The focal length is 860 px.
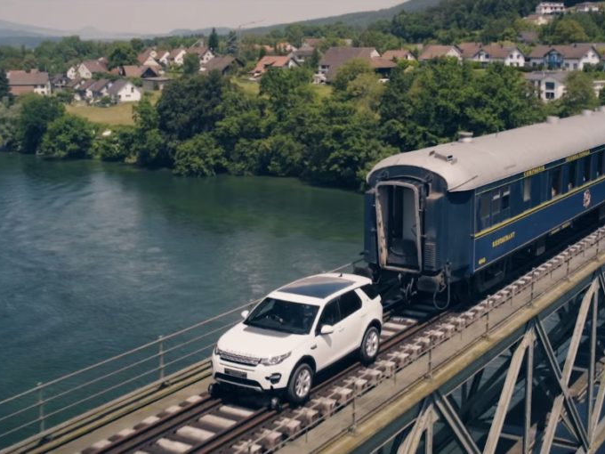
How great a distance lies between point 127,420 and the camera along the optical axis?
16.1 m

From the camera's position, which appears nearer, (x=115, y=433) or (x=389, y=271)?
(x=115, y=433)

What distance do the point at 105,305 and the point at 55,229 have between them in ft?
67.1

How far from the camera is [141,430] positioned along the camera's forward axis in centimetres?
1528

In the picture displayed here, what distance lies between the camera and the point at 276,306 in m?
17.2

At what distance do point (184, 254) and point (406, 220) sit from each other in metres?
39.7

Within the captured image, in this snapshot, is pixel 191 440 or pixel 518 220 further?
pixel 518 220

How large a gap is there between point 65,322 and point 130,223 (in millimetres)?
24088

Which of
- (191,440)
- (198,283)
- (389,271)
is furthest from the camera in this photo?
(198,283)

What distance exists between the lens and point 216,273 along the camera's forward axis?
181 ft

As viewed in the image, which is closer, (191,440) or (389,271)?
(191,440)

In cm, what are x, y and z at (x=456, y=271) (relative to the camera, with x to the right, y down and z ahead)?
(384, 112, 2135)

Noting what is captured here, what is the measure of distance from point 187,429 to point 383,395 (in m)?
3.55

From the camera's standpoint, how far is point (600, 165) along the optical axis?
3013cm

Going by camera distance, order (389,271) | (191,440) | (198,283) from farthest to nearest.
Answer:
(198,283) > (389,271) > (191,440)

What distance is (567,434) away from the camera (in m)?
35.8

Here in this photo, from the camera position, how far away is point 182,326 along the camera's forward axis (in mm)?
44880

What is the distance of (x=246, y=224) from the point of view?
6999 centimetres

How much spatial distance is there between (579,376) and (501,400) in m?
10.6

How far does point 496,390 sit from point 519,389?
46.9ft

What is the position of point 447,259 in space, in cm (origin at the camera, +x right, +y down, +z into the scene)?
(352, 79, 2090)

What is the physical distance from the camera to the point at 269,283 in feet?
173

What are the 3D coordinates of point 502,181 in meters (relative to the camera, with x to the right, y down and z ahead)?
(5.29, -1.21, 22.73)
